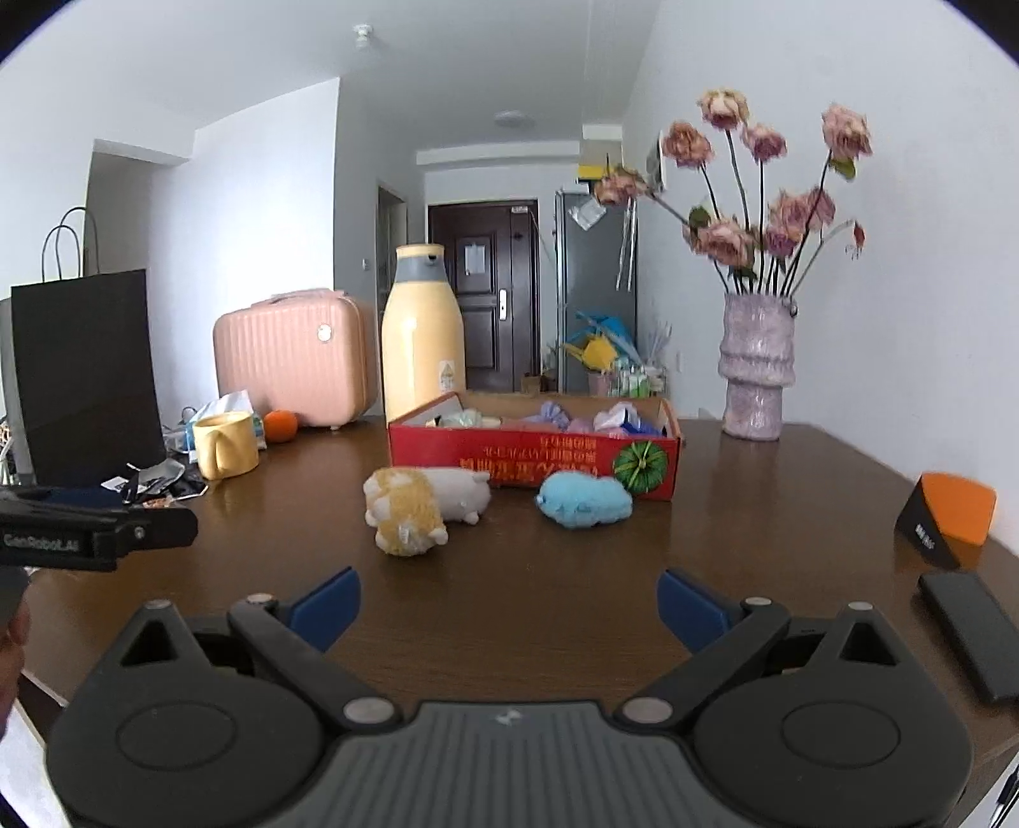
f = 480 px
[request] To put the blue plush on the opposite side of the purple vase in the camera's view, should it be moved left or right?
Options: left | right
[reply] right
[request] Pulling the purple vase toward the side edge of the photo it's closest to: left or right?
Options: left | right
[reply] right
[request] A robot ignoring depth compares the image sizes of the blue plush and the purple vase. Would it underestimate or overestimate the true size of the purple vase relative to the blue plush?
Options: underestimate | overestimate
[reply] underestimate
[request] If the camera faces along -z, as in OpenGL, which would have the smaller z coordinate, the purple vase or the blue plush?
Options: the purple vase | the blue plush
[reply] the purple vase
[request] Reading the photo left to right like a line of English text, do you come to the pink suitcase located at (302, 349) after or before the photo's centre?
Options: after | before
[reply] before
